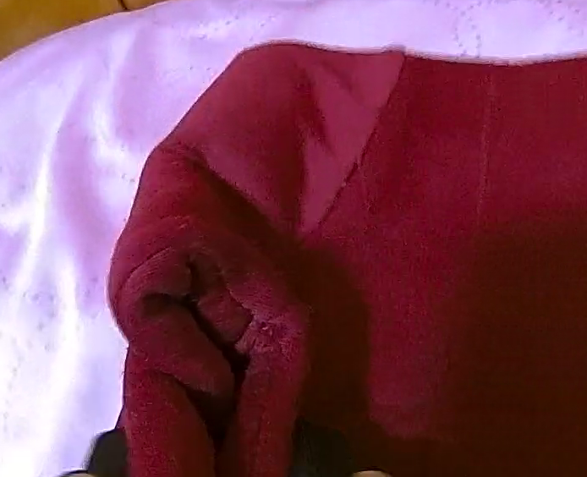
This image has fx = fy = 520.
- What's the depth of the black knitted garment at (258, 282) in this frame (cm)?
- The camera can't see the black knitted garment from here.
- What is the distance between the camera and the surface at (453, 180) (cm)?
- Seen from the camera, the surface at (453, 180) lies at a depth of 16.2 cm.
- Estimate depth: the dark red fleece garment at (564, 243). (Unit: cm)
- The camera is separated from the dark red fleece garment at (564, 243) by 14.2 cm.
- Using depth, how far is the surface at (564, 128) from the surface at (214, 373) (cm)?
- Taking depth into account, the surface at (564, 128) and the surface at (214, 373) are 15.0 cm apart.
